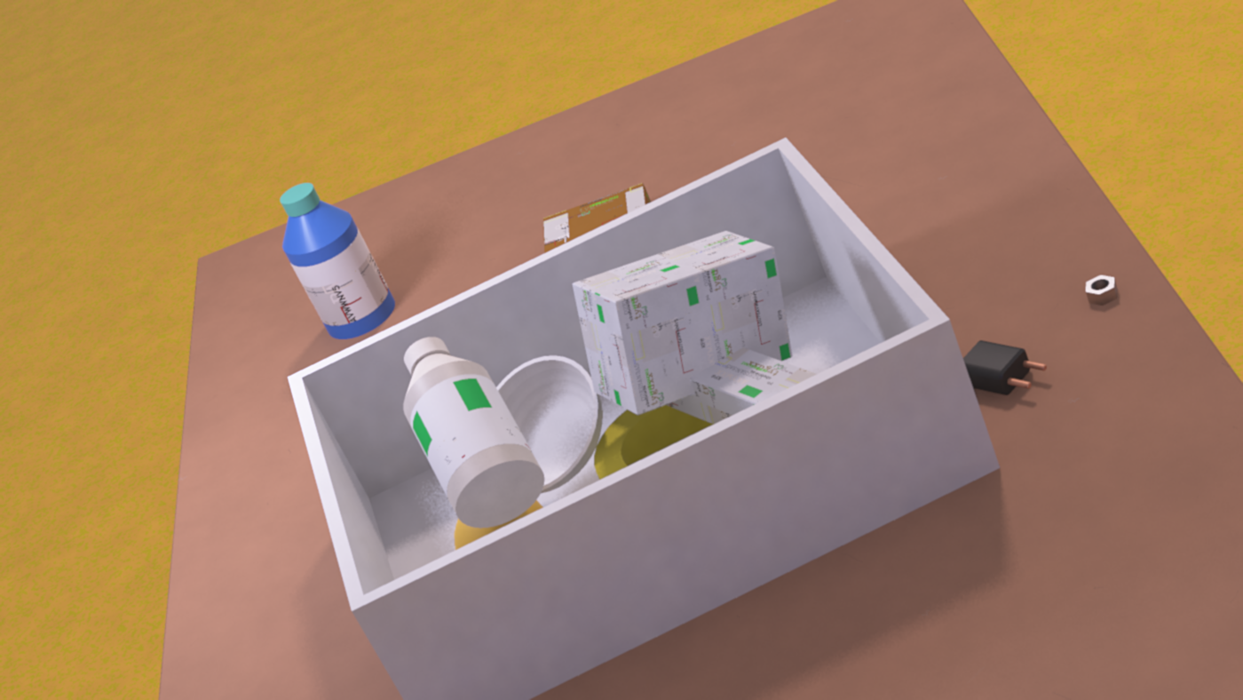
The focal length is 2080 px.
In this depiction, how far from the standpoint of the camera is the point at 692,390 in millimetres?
1370

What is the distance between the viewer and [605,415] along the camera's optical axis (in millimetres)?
1525

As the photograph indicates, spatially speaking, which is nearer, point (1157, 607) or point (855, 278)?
point (1157, 607)

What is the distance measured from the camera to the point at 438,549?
1466 millimetres

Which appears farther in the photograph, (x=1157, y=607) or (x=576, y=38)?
(x=576, y=38)

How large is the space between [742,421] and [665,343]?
118 millimetres

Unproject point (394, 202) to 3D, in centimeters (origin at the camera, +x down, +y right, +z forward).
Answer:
(-13.8, -21.2, 194.1)

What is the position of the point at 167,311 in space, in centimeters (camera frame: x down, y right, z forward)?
(-6.7, -79.1, 362.3)

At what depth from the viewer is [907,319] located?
1.334 m

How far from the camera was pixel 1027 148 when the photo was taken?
5.300ft

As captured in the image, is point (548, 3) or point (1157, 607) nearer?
point (1157, 607)

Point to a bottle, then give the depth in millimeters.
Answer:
(469, 437), 1327 millimeters

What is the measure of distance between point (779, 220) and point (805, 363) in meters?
0.117

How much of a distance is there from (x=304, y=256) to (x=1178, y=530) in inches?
31.21

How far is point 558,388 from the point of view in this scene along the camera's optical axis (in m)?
1.457

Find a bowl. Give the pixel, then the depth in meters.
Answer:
(555,415), 1.456 meters

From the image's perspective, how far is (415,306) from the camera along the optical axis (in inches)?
69.51

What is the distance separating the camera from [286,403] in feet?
5.620

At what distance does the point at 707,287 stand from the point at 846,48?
1.875 ft
